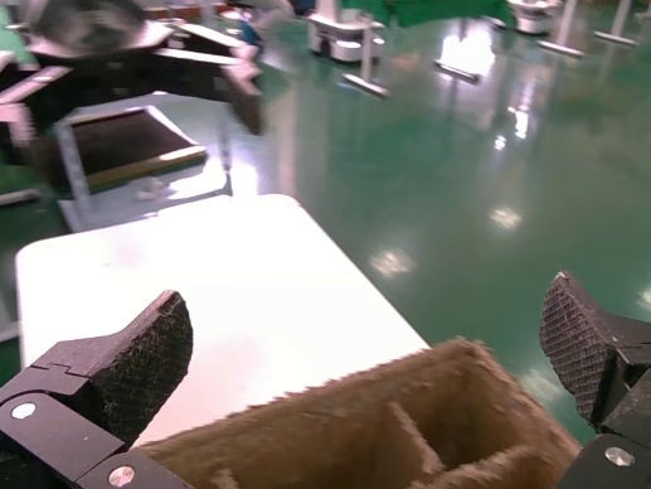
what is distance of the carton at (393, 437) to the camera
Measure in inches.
18.0 in
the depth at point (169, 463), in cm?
38.9 cm
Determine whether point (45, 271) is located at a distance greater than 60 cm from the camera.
yes
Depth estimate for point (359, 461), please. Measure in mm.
488 mm
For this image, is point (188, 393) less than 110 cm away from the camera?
yes
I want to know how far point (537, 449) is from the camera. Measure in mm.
425 mm
